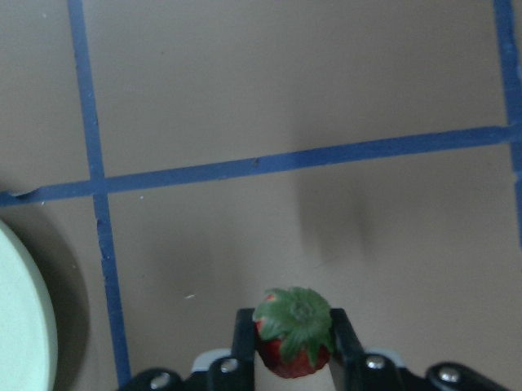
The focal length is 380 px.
The small red strawberry sits 2 cm from the gripper's fingertips.
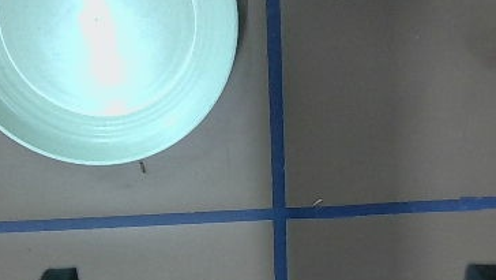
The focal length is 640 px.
The plate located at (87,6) sits 32 cm from the gripper's fingertips.
